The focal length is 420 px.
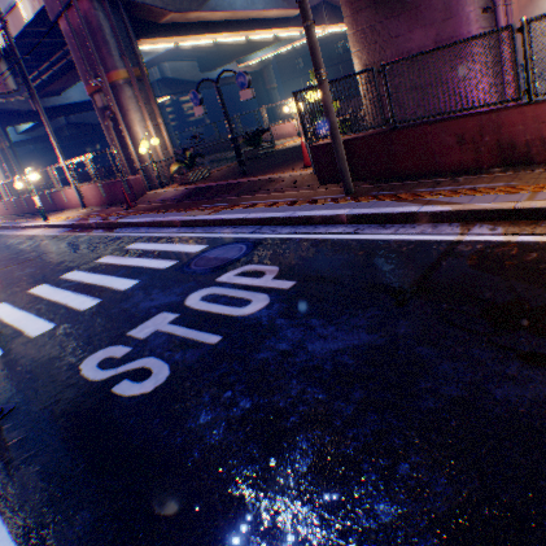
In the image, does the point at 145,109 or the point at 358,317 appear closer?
the point at 358,317

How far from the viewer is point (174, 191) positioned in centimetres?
1546

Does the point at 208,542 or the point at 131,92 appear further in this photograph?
the point at 131,92

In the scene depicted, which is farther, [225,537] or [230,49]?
[230,49]

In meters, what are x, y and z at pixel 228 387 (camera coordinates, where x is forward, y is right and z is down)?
(3.92, -0.37, 1.00)

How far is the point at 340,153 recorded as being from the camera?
313 inches

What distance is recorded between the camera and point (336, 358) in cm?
378

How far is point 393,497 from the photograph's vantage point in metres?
2.44

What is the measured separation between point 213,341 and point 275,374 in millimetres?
1162

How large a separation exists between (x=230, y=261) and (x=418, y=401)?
475 centimetres

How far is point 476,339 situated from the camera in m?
3.39

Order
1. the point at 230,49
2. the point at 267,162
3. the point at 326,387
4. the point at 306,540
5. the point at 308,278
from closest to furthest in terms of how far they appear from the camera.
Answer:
the point at 306,540, the point at 326,387, the point at 308,278, the point at 267,162, the point at 230,49

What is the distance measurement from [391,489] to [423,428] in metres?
0.48

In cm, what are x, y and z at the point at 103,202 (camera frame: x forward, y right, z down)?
(1923, -754, -325)

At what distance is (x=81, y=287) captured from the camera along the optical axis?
854cm

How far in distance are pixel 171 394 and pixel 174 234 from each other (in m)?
7.01

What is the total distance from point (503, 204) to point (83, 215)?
16832mm

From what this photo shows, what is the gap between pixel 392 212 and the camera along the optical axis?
21.1 ft

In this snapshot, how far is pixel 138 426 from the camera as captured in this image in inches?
151

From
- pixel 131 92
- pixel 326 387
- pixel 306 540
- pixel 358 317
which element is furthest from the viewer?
pixel 131 92

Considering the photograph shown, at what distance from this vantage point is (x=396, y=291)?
4537 millimetres

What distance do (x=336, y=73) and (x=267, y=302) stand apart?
191 feet

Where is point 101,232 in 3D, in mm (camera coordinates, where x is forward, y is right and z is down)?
(13973, -5471, -1381)
